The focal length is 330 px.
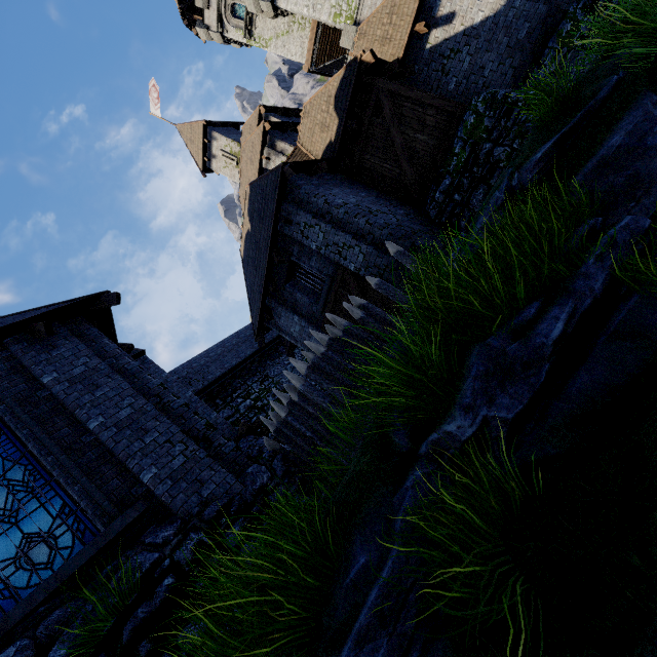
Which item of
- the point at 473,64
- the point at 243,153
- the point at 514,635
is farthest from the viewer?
the point at 243,153

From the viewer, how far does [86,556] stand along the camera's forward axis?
15.2 ft

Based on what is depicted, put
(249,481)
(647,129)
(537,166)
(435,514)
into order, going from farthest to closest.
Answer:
1. (249,481)
2. (537,166)
3. (647,129)
4. (435,514)

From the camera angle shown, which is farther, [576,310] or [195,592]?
[195,592]

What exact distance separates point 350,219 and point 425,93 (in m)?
4.43

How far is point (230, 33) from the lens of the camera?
39.0 m

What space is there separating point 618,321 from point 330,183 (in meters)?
10.2

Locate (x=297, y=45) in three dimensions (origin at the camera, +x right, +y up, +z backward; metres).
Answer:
(-3.40, 30.67, -35.62)

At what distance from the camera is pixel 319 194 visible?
33.1ft

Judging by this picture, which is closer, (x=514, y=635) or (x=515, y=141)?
(x=514, y=635)

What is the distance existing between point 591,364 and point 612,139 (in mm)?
2754

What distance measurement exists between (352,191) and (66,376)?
31.0 ft

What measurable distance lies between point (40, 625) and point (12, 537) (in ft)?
5.44

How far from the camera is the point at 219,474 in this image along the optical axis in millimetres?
5867

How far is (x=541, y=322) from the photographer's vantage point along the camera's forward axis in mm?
2518

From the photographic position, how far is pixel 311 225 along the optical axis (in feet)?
33.9

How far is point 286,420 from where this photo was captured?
254 inches

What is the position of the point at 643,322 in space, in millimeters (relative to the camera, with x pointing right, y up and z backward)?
(2406, 43, -2512)

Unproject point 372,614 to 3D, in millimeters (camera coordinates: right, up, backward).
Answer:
(281, -1839, -2113)

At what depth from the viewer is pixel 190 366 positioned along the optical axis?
886 inches

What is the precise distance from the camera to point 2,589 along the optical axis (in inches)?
179

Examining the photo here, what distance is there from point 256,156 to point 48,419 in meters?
15.9

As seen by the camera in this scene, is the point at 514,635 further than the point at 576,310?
No
